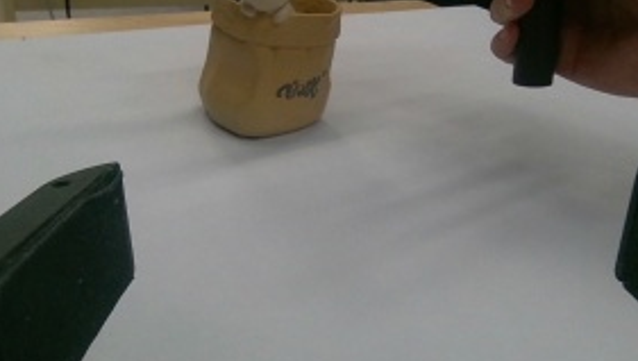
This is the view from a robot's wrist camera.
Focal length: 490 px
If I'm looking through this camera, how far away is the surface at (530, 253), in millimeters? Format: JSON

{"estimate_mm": 255}

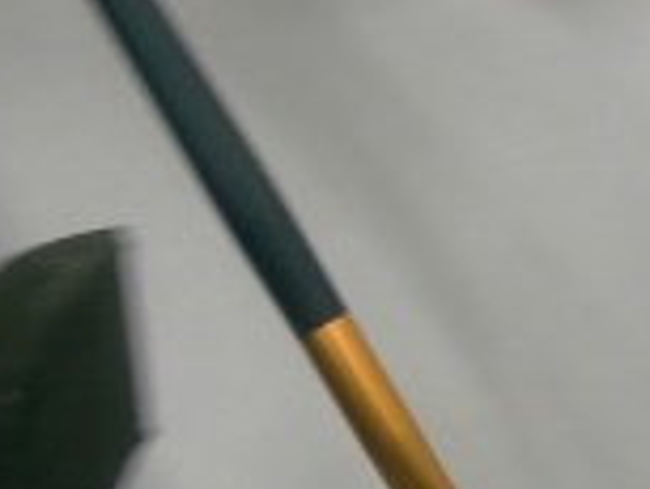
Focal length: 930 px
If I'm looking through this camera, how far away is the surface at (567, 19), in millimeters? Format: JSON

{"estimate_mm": 291}

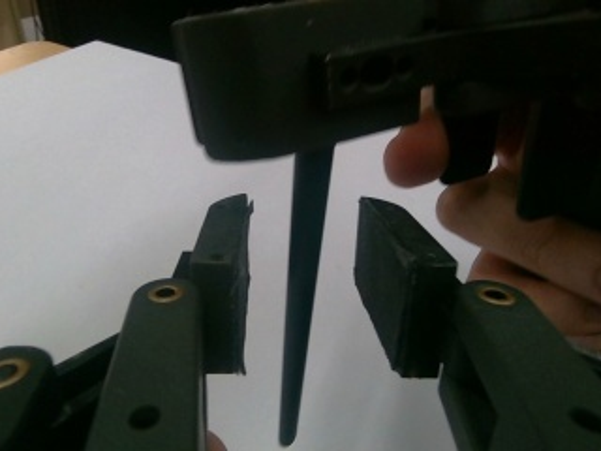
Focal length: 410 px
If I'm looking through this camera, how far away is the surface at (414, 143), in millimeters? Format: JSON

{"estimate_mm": 119}

